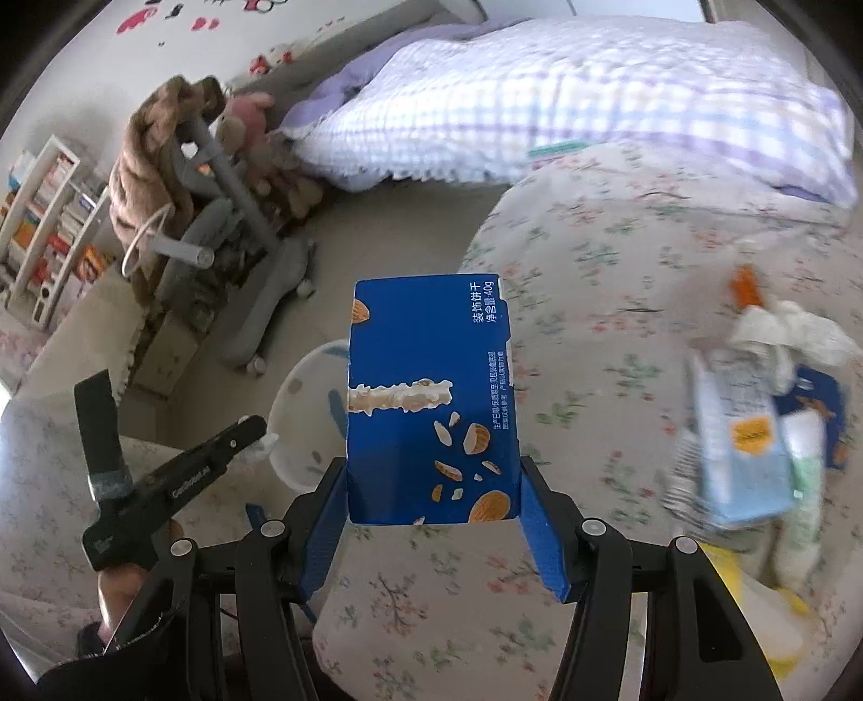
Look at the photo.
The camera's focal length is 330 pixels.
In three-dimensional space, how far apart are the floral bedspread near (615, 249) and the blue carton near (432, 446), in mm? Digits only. 262
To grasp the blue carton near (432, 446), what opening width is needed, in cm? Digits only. 5.7
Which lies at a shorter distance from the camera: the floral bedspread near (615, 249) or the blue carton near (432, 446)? blue carton
